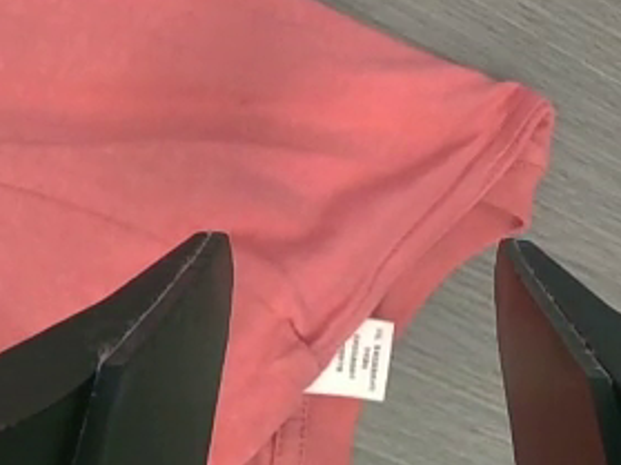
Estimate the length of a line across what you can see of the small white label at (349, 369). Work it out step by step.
True span ≈ 2.1 cm
Endpoints: (346, 396), (355, 332)
Span in the image = sqrt((355 - 346)^2 + (396 - 332)^2) = 65 px
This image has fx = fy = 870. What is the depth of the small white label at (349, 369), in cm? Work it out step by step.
Distance = focal length * true span / span in the image = 870 * 2.1 / 65 = 28.1 cm
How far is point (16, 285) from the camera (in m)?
0.26
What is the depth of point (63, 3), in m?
0.26
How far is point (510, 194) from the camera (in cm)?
30.5
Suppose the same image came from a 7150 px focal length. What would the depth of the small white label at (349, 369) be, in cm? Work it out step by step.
Distance = focal length * true span / span in the image = 7150 * 2.1 / 65 = 231.0 cm
